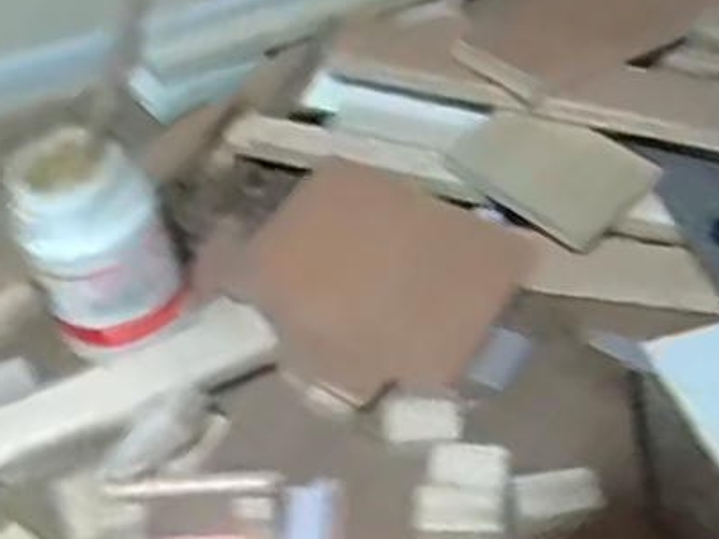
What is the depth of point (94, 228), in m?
0.59
